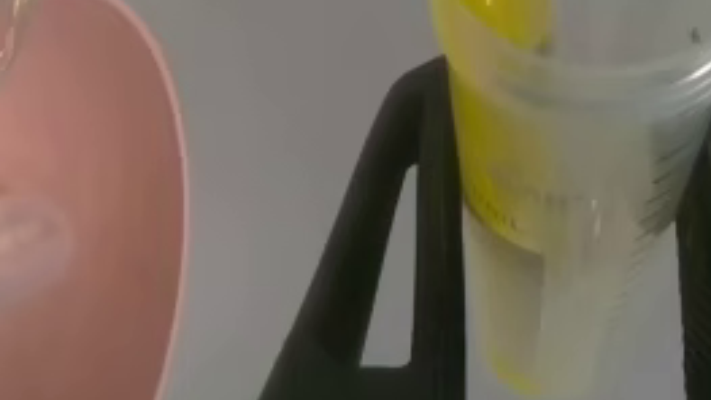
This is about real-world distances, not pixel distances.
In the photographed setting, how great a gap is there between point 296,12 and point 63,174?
94 millimetres

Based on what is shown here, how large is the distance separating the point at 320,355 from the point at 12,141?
199 millimetres

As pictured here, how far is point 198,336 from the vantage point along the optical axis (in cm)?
37.2

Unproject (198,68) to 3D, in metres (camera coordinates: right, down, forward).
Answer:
(-0.055, -0.047, 0.323)

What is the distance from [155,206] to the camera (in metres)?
0.274

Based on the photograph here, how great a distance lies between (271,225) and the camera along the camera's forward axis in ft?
1.130

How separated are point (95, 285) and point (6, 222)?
31mm

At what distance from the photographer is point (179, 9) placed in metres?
0.316

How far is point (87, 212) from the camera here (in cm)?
27.4

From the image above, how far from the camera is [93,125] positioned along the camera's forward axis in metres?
0.260

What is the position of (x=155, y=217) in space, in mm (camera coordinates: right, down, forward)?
(-58, 5, 275)

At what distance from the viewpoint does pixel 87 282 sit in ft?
0.911

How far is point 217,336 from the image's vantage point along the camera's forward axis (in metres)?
0.370

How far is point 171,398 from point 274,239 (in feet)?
0.299
